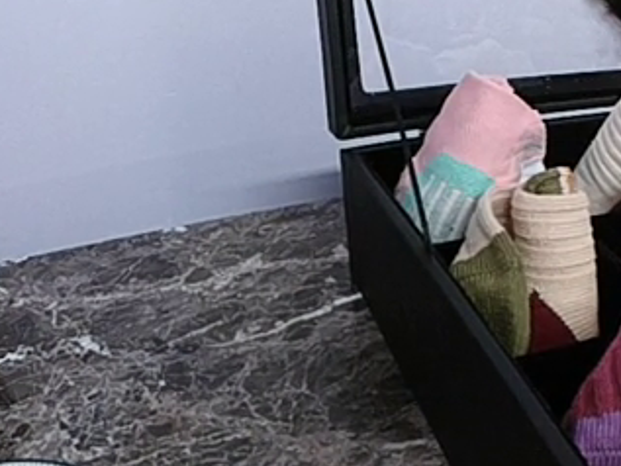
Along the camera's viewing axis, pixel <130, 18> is 41.5 cm out.
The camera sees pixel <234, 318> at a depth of 35.1 cm.
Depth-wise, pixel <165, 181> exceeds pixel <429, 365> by 21.9 cm.
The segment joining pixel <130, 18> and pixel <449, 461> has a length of 33.2 cm.
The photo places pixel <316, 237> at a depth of 41.6 cm.
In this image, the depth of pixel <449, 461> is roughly 24.4 cm.
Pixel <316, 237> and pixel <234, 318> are 8.9 cm apart.
